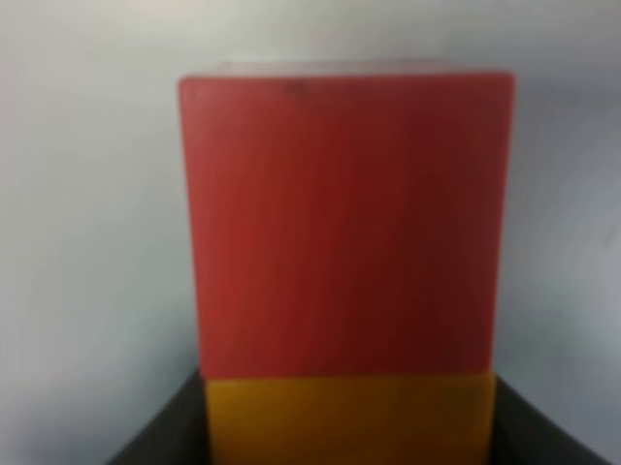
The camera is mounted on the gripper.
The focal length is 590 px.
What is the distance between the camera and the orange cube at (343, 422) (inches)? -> About 4.0 inches
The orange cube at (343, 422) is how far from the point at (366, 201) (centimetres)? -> About 4.0 centimetres
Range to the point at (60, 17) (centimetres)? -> About 12.7 centimetres
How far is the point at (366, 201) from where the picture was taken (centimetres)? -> About 8.8 centimetres
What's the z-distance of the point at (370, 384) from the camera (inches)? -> About 3.9 inches
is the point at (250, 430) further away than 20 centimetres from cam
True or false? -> False
